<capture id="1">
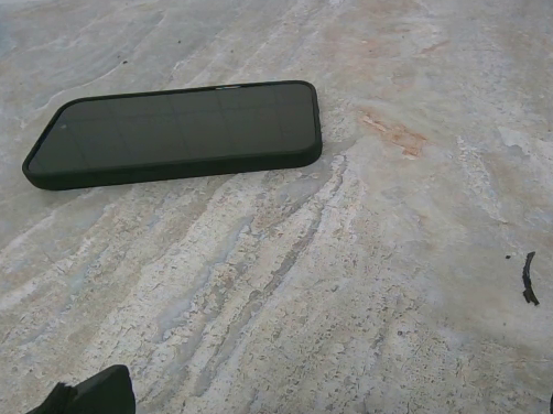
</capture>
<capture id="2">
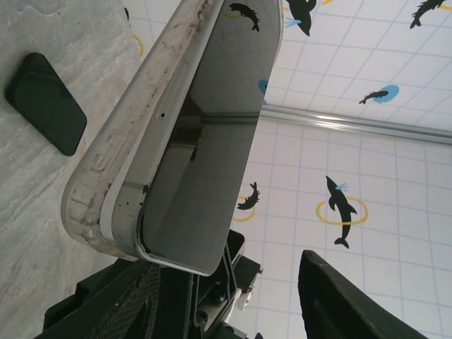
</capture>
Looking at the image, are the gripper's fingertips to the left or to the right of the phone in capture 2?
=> Right
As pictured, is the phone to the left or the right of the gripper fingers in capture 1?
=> Left
